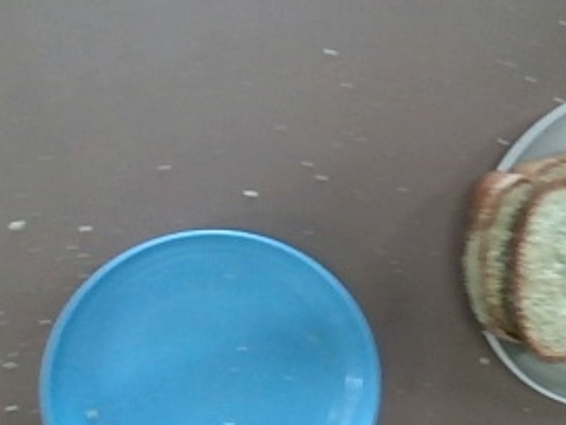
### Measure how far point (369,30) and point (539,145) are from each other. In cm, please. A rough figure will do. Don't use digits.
Twelve centimetres

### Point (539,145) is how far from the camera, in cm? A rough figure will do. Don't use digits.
Forty-nine centimetres

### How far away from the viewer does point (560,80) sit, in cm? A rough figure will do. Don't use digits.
Forty-nine centimetres

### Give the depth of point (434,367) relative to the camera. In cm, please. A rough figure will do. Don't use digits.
Fifty-one centimetres

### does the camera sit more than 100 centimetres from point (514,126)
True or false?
False

